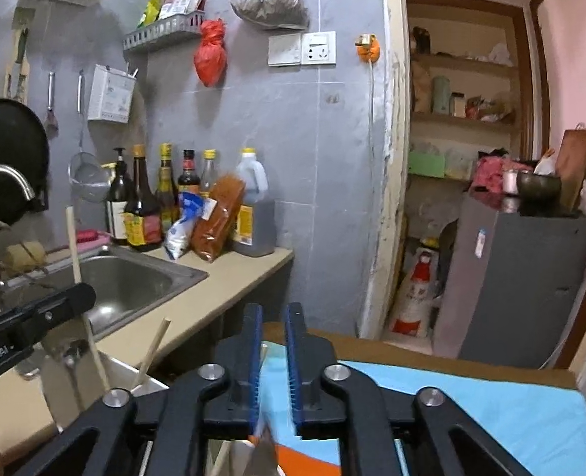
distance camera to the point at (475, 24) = 142 centimetres
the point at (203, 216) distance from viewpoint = 71 centimetres
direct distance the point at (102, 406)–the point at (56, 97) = 86 centimetres
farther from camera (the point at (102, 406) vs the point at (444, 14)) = the point at (444, 14)
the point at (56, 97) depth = 57 centimetres
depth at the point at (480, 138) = 163 centimetres
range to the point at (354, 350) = 38 centimetres
